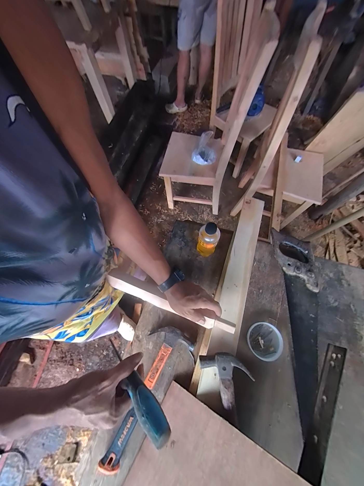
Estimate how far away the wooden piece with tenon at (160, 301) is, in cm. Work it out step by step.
Endpoints: (108, 274), (233, 333)
Actual span ≈ 39.4 cm
Apparent span = √((233 − 108)² + (333 − 274)²) = 138 px
Focal length ≈ 170 px
Distance from the camera = focal length × actual span ÷ apparent span = 170 × 39.4 ÷ 138 = 48.5 cm
